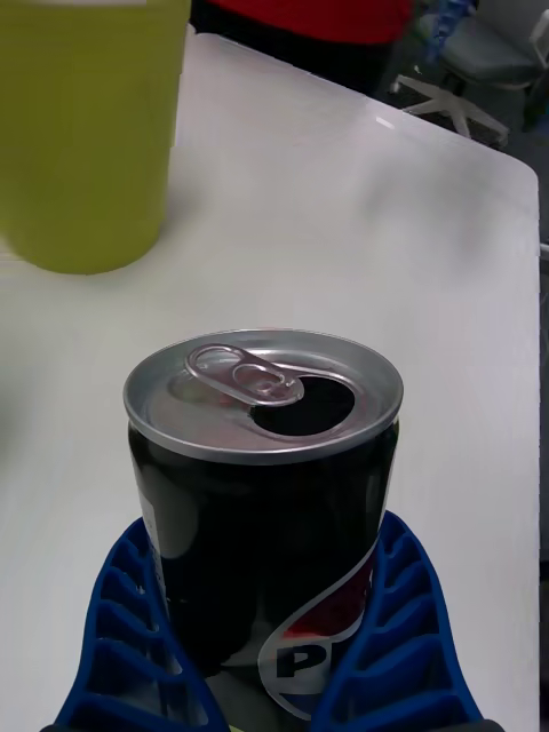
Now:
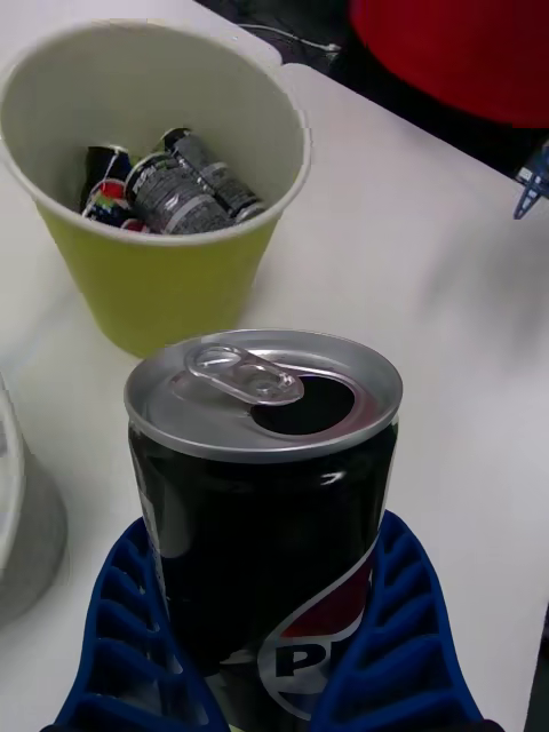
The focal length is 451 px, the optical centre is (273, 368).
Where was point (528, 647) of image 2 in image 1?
[527, 531]
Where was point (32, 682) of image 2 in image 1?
out of view
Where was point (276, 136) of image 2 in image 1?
out of view
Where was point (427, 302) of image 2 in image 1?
[366, 217]
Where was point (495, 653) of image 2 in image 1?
[492, 540]
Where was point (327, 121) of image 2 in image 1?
[249, 76]
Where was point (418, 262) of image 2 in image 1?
[352, 185]
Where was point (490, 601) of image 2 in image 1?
[477, 487]
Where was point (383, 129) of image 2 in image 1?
[305, 83]
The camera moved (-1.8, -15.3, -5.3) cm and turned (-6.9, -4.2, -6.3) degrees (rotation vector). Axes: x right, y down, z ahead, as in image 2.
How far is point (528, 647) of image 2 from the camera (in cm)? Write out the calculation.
In image 1: (527, 531)
Lens distortion: small
Corrected for the turn = (527, 531) rotated by (6.9, 4.2, 6.3) degrees = (544, 506)
Disparity in y = 506 − 647 = -141 px
Pixels from centre = 506 − 368 = 138 px
Depth = (focal length × move down − pixels from centre × move ahead) / disparity = (451 × (-15.3) − 138 × (-5.3)) / (-141) = (-6900.3 − (-731.4)) / (-141) = -6168.9 / (-141) = 43.8 cm
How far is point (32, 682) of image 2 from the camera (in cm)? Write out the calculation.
In image 1: out of view, so can't triangulate
Depth by eye ≈ 34.6 cm
